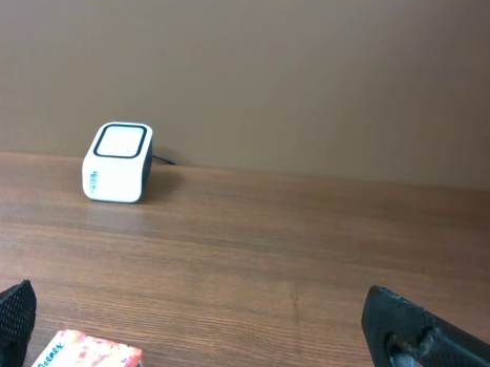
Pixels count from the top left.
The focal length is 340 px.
What two moves in the plane normal to the approach direction would put the TCP in line with the box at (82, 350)? In centimetres, please. Leave out the unit. Count right and down as positive. -> -8.9, 15.3
How far are the gripper fingertips from the scanner? In centimetres, please. Leave out the unit. -> 41.9
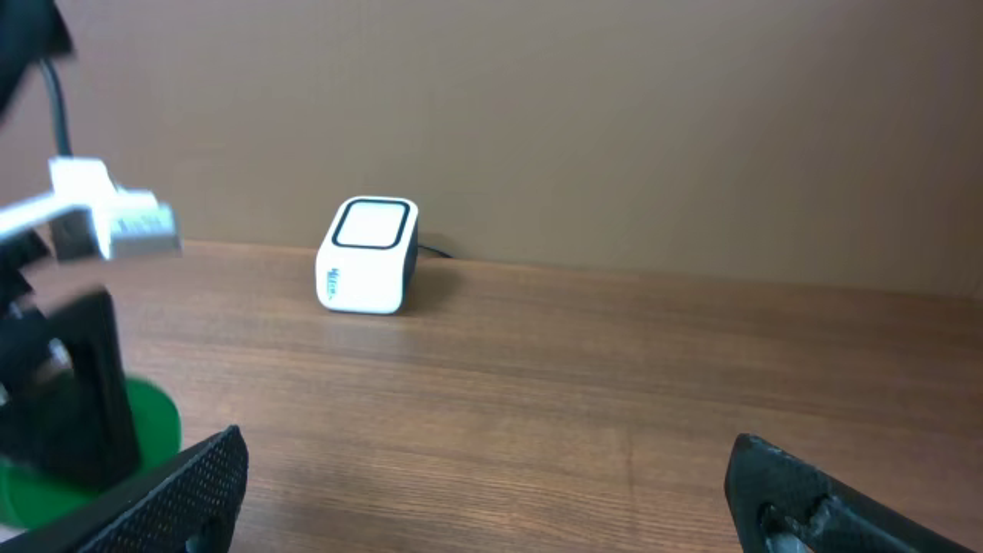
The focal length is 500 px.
How far are the gripper fingertips from the green lid at (151, 427)? In centimetres, please. Leave out the unit. -> 19.3
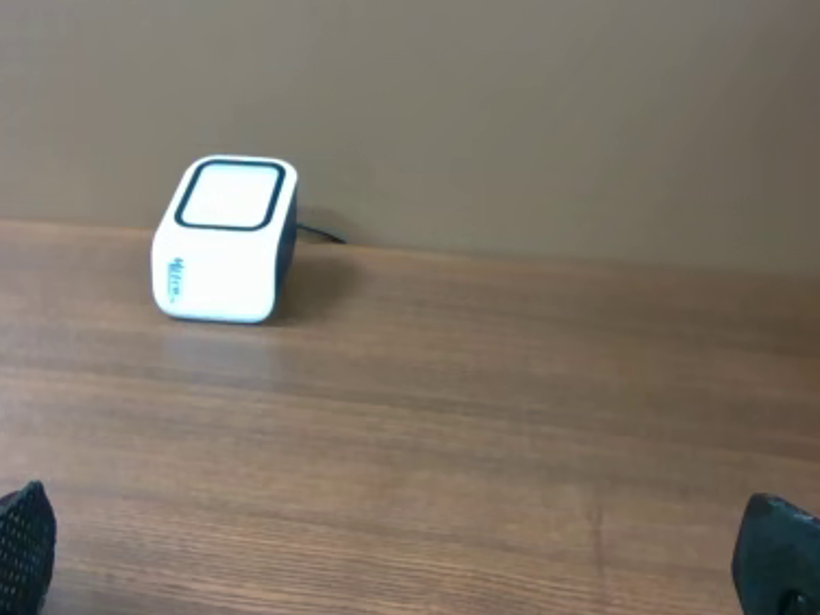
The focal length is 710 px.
How far are the gripper fingertips from the scanner? In centimetres, please. Leave out the unit. -> 42.3
